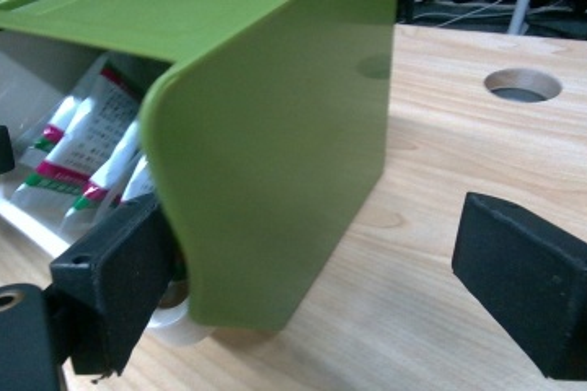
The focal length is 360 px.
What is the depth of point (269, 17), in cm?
8.6
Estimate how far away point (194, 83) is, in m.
0.07
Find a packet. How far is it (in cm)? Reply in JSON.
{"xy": [51, 186], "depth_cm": 15.3}
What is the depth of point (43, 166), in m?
0.15
